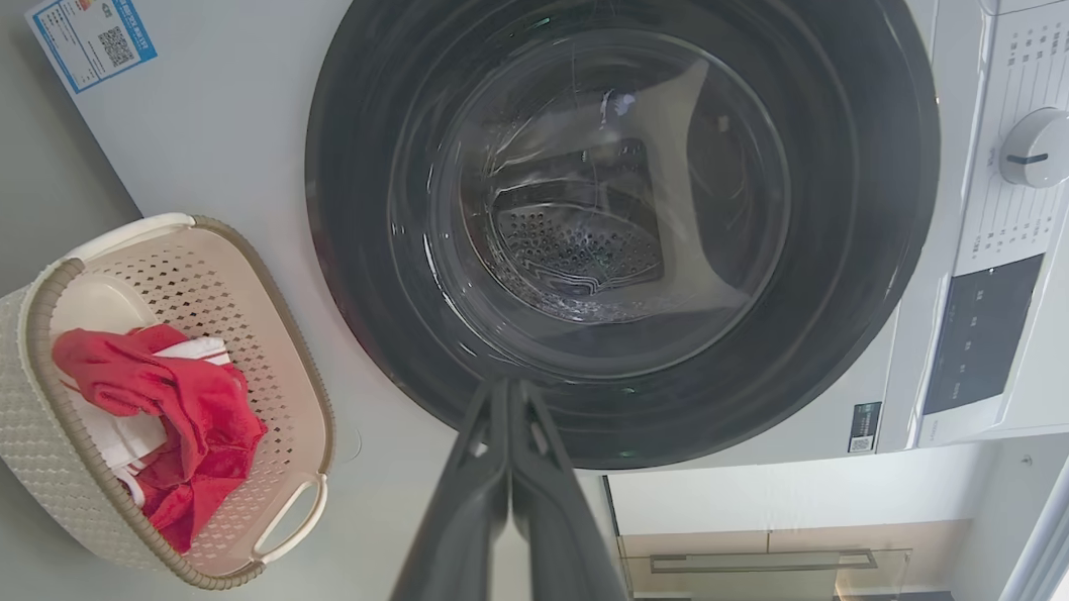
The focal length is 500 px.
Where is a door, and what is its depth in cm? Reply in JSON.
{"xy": [356, 203], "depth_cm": 38.4}
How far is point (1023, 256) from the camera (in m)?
0.340
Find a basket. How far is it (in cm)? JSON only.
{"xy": [3, 377], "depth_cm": 27.3}
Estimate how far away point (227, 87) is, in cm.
38.2
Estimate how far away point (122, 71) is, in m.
0.387
